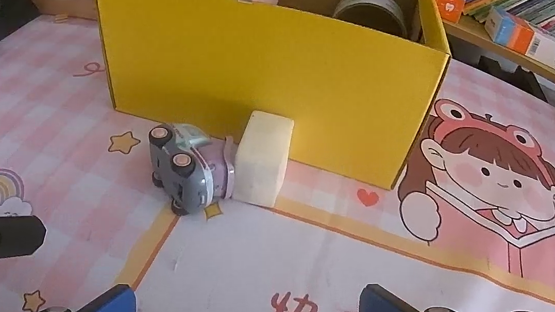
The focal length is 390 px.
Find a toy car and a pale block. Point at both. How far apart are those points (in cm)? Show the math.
Toy car: at (193, 164), depth ≈ 22.4 cm
Pale block: at (262, 158), depth ≈ 23.4 cm
Gap across the image ≈ 4.1 cm
Depth gap = 23.4 − 22.4 = 1.0 cm
Distance = √(gap across the image² + depth gap²) = √(4.1² + 1.0²) = 4.2 cm
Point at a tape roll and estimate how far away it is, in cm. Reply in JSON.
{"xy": [367, 9], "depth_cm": 33.3}
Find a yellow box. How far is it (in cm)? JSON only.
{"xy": [187, 55], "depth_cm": 24.9}
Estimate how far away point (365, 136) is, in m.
0.25
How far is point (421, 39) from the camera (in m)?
0.27
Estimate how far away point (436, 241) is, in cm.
24.8
